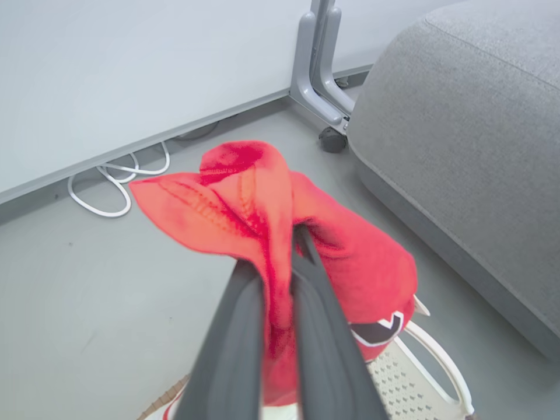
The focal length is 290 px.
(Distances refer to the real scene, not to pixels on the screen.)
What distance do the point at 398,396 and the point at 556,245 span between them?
0.245m

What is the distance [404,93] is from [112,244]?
0.520m

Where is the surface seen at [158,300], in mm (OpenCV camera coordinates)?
(-188, 140, 446)

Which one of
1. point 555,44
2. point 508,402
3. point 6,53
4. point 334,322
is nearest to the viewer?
point 334,322

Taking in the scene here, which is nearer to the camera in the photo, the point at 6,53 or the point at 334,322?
the point at 334,322

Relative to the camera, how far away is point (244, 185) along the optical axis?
0.308 ft

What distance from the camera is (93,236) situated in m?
0.497

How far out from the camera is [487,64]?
306 millimetres

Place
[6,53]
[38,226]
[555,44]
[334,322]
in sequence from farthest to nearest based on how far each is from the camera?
1. [38,226]
2. [6,53]
3. [555,44]
4. [334,322]

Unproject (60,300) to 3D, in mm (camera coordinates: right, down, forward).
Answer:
(-332, 138, 431)

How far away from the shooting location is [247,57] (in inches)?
21.53

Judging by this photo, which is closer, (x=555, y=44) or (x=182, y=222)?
(x=182, y=222)

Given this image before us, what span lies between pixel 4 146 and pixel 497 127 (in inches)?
25.49

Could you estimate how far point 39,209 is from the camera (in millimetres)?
516

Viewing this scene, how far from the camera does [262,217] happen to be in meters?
0.084

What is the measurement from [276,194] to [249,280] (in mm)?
27

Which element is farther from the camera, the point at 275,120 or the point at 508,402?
the point at 275,120

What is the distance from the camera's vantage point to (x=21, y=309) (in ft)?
1.370

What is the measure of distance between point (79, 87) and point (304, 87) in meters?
0.460

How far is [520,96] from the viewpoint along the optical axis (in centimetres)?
28.7

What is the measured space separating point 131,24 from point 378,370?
563 millimetres

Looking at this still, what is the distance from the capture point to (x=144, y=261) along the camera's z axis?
1.573 feet

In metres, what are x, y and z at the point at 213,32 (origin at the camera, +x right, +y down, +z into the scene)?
(-0.113, -0.302, 0.471)
